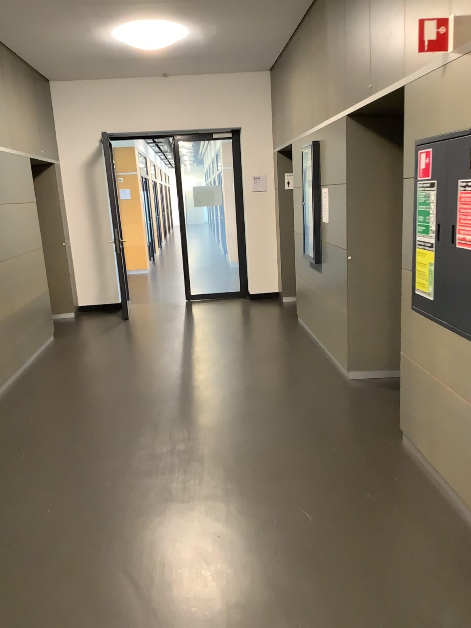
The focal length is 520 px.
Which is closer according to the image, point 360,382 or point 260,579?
point 260,579

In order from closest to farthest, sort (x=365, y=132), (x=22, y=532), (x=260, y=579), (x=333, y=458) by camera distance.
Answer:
1. (x=260, y=579)
2. (x=22, y=532)
3. (x=333, y=458)
4. (x=365, y=132)

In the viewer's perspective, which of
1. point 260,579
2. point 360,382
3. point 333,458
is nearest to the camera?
point 260,579

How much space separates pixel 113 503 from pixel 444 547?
163cm

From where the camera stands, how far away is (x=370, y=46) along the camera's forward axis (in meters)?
3.20

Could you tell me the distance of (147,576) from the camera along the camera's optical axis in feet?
7.28

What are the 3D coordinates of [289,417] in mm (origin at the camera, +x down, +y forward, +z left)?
(774, 3678, -387)

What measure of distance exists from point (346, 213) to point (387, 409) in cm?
152

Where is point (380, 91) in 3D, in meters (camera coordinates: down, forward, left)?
(-1.24, 2.99, -0.84)

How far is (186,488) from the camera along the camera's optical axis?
2.86 metres

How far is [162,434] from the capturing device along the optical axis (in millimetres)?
3516

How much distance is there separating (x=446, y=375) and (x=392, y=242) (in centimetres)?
179

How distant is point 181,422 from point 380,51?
268 centimetres

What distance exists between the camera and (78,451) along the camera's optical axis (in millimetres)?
3340

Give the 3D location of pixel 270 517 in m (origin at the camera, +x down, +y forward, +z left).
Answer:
(1.03, 2.56, -0.17)

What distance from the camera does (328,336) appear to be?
15.7ft

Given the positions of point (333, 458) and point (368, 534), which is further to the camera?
point (333, 458)

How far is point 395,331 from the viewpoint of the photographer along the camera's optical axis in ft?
14.1

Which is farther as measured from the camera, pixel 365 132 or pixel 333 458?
pixel 365 132

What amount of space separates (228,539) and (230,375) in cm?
222

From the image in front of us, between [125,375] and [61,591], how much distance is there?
263cm

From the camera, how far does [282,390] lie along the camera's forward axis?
4.19 meters

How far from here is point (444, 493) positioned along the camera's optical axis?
265cm
